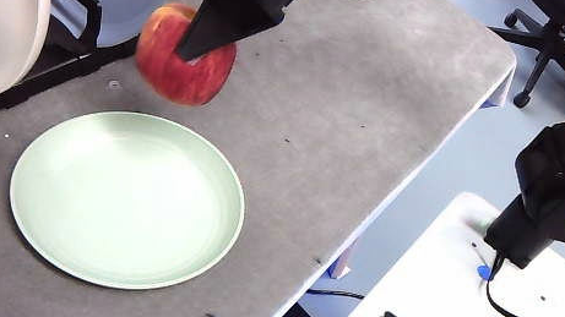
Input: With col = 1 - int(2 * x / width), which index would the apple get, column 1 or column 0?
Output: column 1
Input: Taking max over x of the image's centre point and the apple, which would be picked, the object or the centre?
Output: the centre
